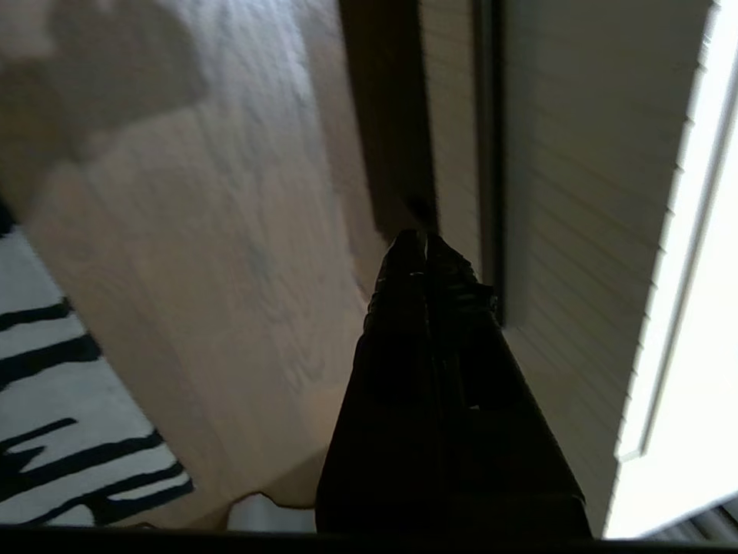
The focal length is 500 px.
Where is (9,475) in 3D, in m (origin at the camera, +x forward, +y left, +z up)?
(0.680, 0.493, -0.273)

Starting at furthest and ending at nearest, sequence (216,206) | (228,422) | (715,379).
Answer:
1. (228,422)
2. (216,206)
3. (715,379)

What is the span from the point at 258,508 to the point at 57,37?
28.97 inches

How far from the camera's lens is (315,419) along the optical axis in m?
0.821

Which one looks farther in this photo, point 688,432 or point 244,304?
point 244,304

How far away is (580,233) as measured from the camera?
295 mm

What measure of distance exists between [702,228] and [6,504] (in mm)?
889

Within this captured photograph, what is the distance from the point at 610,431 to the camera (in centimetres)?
32.6

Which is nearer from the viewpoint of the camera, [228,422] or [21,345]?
[21,345]

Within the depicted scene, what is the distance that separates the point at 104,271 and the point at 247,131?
237mm

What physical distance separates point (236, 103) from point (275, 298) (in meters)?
0.261

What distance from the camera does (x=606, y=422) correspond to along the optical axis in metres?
0.327

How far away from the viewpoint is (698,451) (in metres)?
0.356

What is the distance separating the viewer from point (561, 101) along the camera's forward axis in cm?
27.5

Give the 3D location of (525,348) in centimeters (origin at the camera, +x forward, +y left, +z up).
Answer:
(42.0, -13.3, -6.1)

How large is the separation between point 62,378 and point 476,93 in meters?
0.608

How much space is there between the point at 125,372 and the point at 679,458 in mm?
634

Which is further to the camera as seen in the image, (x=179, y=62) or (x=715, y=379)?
(x=179, y=62)

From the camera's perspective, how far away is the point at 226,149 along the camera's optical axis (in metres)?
0.564

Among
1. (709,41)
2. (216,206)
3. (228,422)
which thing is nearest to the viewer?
(709,41)

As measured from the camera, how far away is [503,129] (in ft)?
1.139

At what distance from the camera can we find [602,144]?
9.94 inches

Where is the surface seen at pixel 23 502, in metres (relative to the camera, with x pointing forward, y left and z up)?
(0.707, 0.493, -0.321)
